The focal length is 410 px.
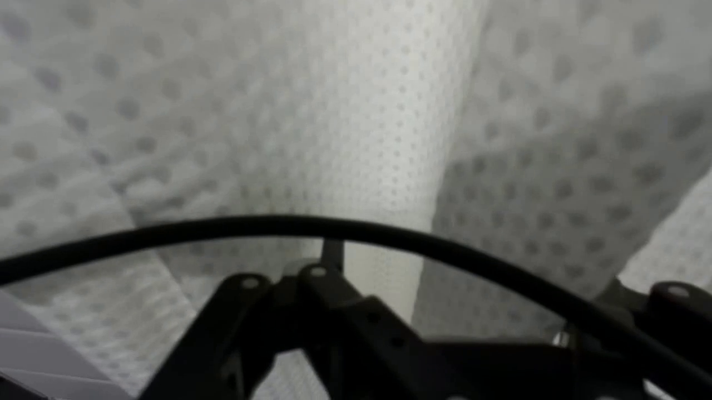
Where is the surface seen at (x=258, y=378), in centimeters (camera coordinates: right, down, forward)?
(-2.6, 4.8, 11.0)

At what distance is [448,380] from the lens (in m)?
0.07

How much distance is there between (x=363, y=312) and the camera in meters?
0.09

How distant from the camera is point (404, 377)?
0.07 metres

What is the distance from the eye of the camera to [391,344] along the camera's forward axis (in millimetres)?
84

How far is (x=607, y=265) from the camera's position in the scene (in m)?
0.12

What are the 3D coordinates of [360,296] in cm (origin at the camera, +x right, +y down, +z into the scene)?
(0.1, 2.4, 10.1)

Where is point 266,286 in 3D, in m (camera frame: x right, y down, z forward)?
(-0.024, 0.024, 0.110)

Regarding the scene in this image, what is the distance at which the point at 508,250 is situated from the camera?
0.443ft

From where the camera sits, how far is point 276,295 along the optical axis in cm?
11.5

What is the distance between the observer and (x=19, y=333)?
0.22 m

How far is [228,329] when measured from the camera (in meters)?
0.09
